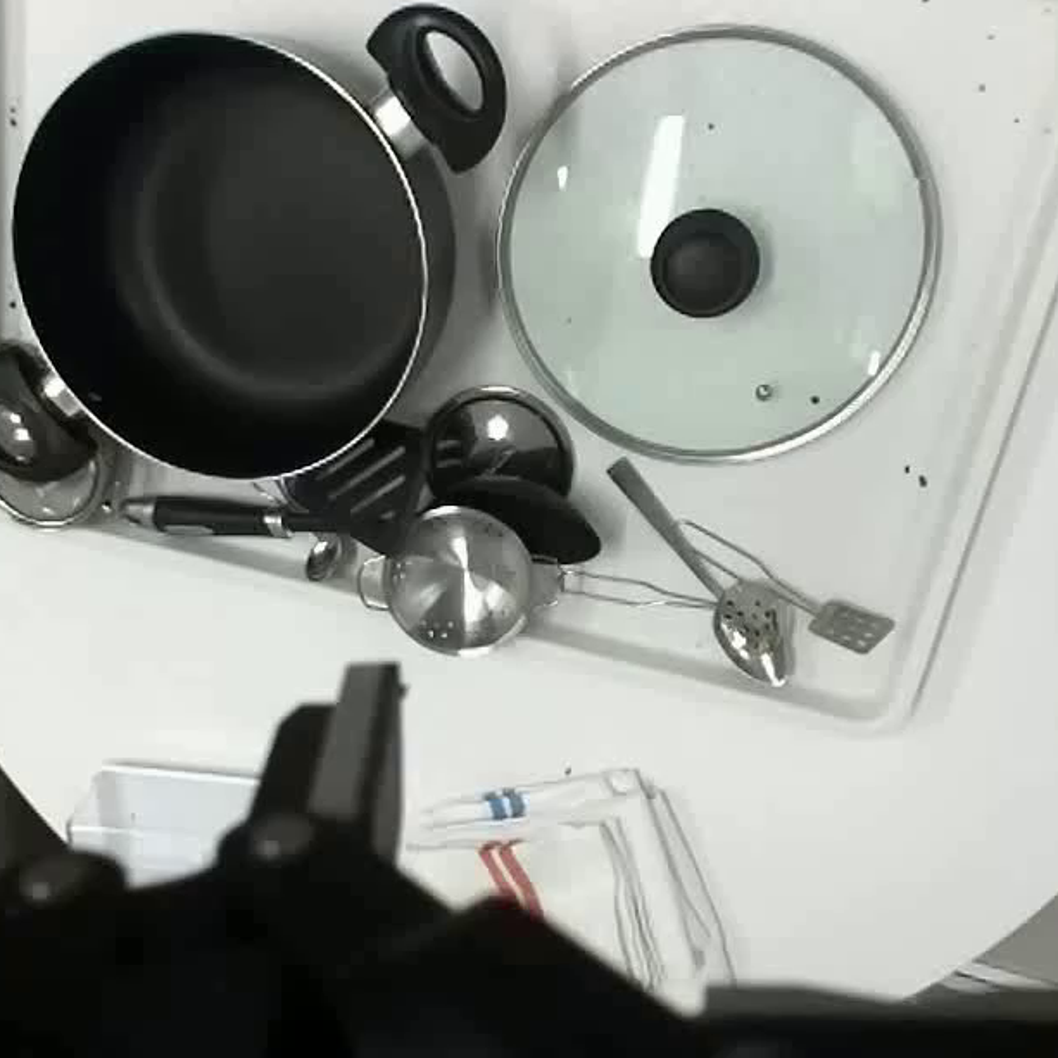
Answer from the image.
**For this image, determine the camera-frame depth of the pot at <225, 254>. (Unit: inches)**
Approx. 31.7in

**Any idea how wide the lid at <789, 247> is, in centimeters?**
Approx. 24.6cm

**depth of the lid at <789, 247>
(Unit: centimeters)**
Approx. 72.0cm

